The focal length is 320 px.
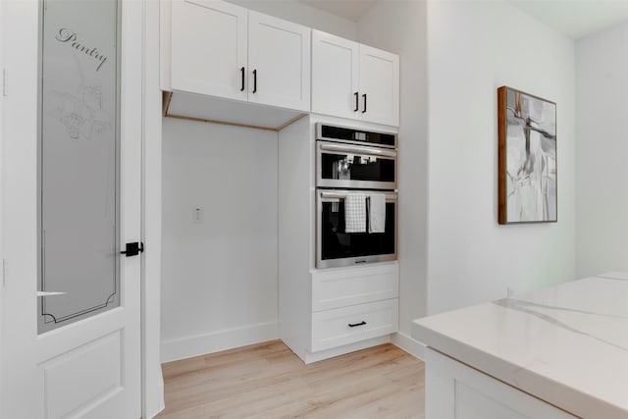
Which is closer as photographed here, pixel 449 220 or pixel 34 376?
pixel 34 376

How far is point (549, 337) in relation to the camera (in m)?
0.67

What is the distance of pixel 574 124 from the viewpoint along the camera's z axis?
139 inches

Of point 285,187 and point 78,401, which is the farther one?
point 285,187

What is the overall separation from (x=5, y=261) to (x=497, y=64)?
3.50 m

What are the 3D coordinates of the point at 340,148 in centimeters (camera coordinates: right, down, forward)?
(19, -44, 230)

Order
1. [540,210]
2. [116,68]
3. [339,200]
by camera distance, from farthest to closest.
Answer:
[540,210]
[339,200]
[116,68]

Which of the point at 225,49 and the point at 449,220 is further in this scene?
the point at 449,220

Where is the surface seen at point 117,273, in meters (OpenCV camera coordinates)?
(-0.97, 0.32, 1.58)

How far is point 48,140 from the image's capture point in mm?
1308

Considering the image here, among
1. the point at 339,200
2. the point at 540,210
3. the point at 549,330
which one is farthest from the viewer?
the point at 540,210

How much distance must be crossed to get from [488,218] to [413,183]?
805 mm

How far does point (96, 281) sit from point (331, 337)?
1.51 metres

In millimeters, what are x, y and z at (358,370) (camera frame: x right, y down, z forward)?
(308, 1110, 2205)

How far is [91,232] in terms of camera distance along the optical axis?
147 cm

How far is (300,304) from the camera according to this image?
7.72ft

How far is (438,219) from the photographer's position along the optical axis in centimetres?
238

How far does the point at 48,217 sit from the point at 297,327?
169 cm

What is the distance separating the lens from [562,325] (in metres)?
0.74

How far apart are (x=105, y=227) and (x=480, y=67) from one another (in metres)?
2.95

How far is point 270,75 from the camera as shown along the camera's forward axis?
2.07 m

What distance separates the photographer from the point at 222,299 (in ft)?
8.22

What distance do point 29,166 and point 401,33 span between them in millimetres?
2553
